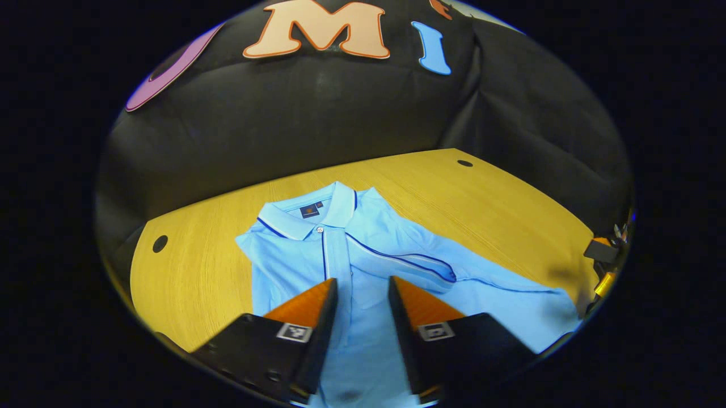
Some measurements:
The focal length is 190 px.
Which object, the point at (x=261, y=132) or the point at (x=382, y=233), has more distance to the camera?
Answer: I think the point at (x=261, y=132).
Would you say the point at (x=210, y=173) is behind the point at (x=482, y=93), depth-wise, from the camera's view?
Answer: No
Would you say the point at (x=415, y=166) or the point at (x=456, y=304) is farther from the camera?
Answer: The point at (x=415, y=166) is the farther one.
